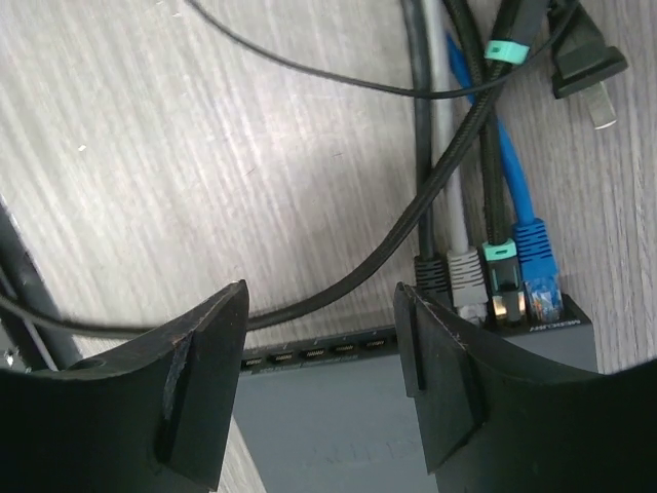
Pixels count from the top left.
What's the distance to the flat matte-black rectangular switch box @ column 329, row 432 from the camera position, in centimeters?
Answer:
18.5 centimeters
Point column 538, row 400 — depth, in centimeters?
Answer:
5.1 centimeters
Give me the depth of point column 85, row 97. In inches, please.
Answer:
6.9 inches
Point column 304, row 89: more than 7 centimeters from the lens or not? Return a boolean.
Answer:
true
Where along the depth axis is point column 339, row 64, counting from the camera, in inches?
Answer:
6.1 inches
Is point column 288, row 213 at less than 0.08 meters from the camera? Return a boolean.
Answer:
false
